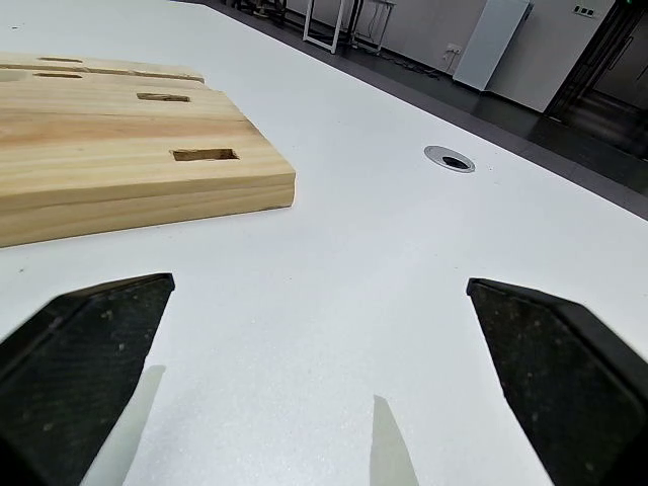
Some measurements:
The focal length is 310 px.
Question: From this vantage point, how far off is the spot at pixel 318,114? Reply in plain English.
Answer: 0.326 metres or so.

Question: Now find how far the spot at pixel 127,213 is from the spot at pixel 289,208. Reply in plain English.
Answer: 0.088 metres or so.

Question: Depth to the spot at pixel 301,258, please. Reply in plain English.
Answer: It's about 0.168 metres away.

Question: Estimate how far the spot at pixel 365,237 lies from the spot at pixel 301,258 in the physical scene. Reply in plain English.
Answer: Roughly 0.048 metres.

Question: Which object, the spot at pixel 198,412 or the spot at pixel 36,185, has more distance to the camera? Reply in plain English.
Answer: The farther one is the spot at pixel 36,185.

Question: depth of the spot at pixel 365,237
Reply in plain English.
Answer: About 0.193 metres from the camera.

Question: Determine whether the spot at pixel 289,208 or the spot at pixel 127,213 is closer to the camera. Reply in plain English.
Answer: the spot at pixel 127,213

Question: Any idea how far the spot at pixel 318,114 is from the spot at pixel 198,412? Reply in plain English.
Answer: 0.305 metres

